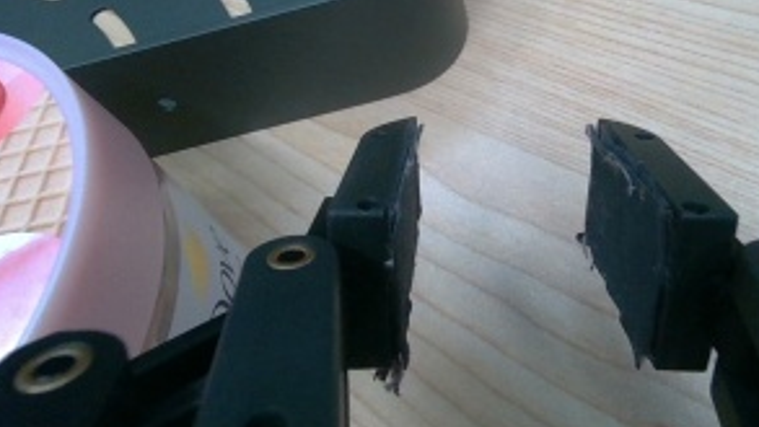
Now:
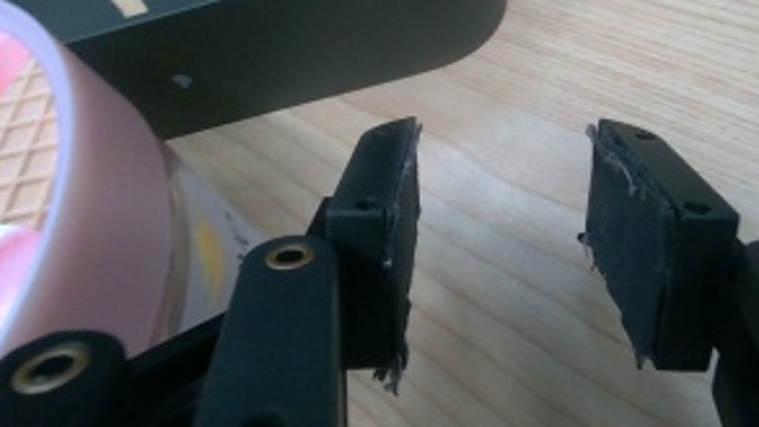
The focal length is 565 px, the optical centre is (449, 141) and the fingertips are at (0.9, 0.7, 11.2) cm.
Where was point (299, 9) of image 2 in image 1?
[280, 39]
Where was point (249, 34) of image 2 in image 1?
[232, 63]
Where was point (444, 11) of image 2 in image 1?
[410, 42]
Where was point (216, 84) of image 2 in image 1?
[199, 107]
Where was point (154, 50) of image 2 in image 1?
[143, 76]
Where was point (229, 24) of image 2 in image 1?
[215, 53]
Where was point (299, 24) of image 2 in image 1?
[278, 54]
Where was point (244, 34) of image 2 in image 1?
[228, 63]
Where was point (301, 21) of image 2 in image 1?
[280, 51]
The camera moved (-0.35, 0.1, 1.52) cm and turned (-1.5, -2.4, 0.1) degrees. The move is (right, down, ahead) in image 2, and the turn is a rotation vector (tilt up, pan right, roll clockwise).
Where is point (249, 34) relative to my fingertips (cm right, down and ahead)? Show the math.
Same point in image 1: (232, 63)
Lens distortion: small, but the point shifts too little to triangulate reliably
Depth by eye ≈ 13.2 cm
Right of the camera = (x − centre x) × depth ÷ focal length = (249 − 449) × 13.2 ÷ 565 = -4.7 cm
Down from the camera = (y − centre y) × depth ÷ focal length = (34 − 141) × 13.2 ÷ 565 = -2.5 cm
Offset = (right, down, depth) − fingertips = (-4.7, -2.5, 13.2) − (0.9, 0.7, 11.2) = (-5.6, -3.2, 2.0) cm
Is that point where the fingertips would close? no
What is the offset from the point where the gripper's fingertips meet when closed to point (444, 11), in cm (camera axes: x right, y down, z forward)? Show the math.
Same point in image 1: (410, 42)
Lens distortion: small
Without the rotation = (410, 42) rotated by (1.5, 2.4, -0.1) degrees = (433, 27)
Shift in y = 27 − 11 = 16 px
Pixels from centre = 27 − 141 = -114 px
Depth = (focal length × move down − pixels from centre × move ahead) ÷ shift = (565 × 0.1 − (-114) × 1.52) ÷ 16 = (56.5 − (-173.28)) ÷ 16 = 229.78 ÷ 16 = 14.4 cm
Right of the camera = (x − centre x) × depth ÷ focal length = (444 − 449) × 14.4 ÷ 565 = -0.1 cm
Down from the camera = (y − centre y) × depth ÷ focal length = (11 − 141) × 14.4 ÷ 565 = -3.3 cm
Offset = (right, down, depth) − fingertips = (-0.1, -3.3, 14.4) − (0.9, 0.7, 11.2) = (-1.0, -4.0, 3.2) cm
Is that point where the fingertips would close? no
